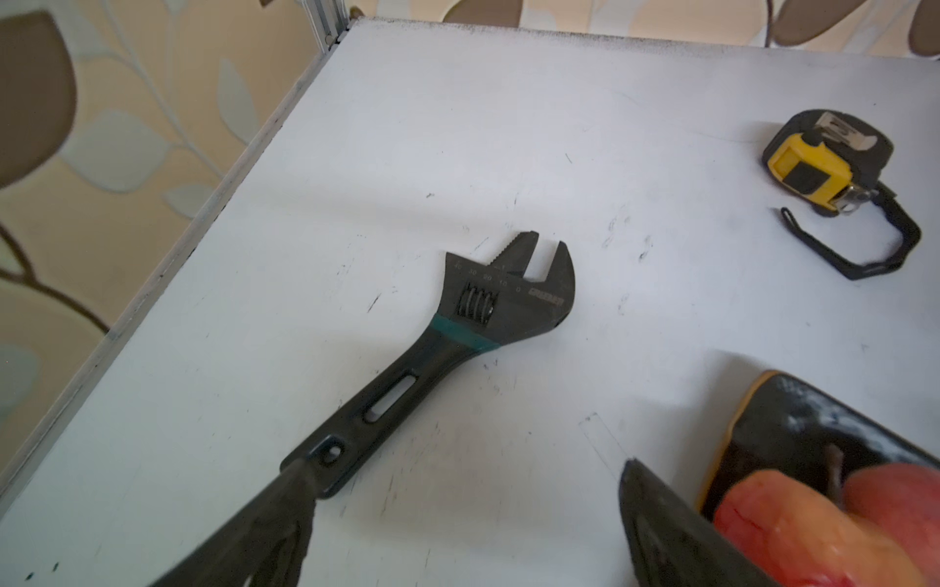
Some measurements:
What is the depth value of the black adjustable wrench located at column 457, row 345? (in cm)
Around 18.7 centimeters
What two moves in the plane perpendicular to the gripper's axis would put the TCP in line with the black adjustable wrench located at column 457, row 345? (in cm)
0.5 centimeters to the left, 2.1 centimeters down
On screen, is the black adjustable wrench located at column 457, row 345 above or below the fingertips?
Above
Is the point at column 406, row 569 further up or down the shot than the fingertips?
Down
